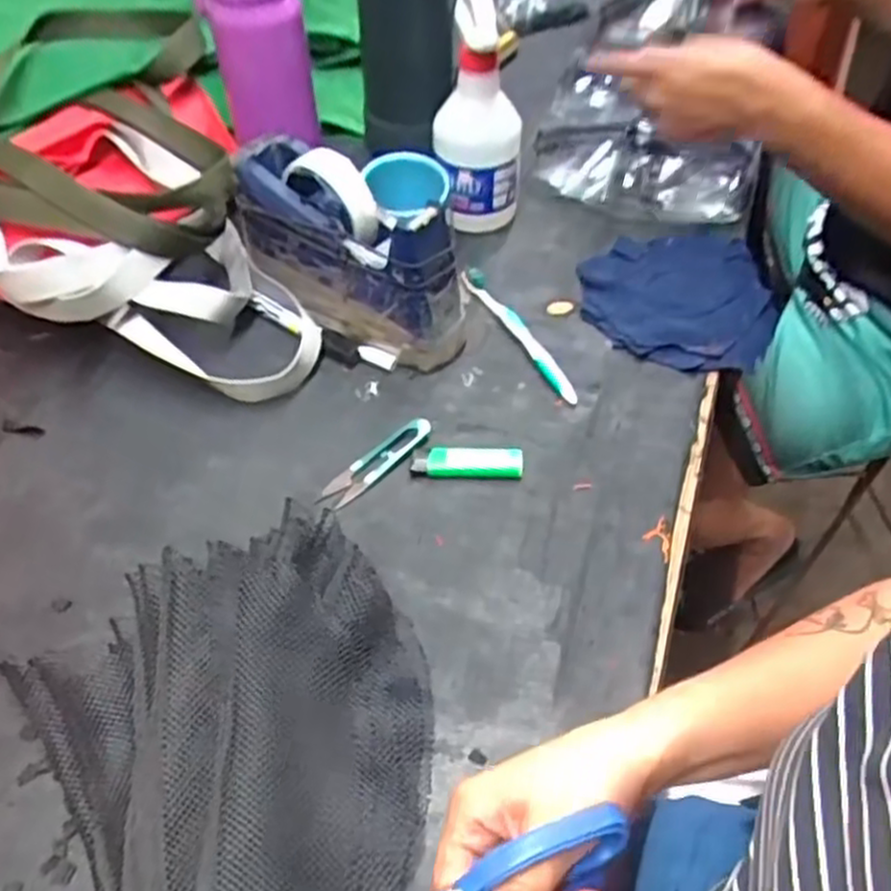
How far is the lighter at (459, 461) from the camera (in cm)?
56.1
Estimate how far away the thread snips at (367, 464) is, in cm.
56.2
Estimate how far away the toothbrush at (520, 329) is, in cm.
63.8
